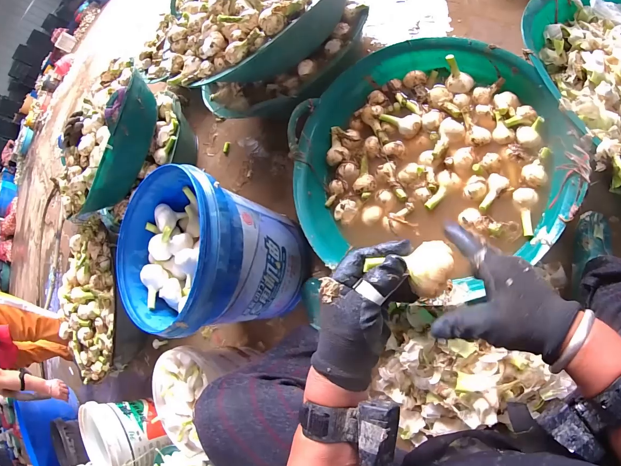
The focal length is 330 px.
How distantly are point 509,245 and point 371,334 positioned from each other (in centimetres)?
39.4

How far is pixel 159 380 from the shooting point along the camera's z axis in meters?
0.72

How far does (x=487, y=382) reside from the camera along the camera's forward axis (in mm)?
423

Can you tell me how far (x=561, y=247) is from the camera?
540 millimetres

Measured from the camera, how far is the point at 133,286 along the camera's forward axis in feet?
2.17

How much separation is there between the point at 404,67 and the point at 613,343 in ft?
2.31

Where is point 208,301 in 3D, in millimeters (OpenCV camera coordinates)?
(-178, 109, 542)

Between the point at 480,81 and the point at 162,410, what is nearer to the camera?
the point at 480,81

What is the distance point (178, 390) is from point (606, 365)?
2.611 ft

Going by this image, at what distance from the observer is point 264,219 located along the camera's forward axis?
696mm

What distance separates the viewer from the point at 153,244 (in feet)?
2.22

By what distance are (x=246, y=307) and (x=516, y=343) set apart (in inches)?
20.96

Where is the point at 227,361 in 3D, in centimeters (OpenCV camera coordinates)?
(-20.7, 29.1, 72.7)

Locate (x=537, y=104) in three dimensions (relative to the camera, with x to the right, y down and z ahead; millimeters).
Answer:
(430, -275, 515)

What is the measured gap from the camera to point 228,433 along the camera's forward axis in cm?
33.9

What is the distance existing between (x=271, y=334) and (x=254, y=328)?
6.1cm

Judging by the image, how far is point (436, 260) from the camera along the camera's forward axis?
275 mm

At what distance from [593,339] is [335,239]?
53.2cm

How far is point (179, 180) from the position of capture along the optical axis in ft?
2.24
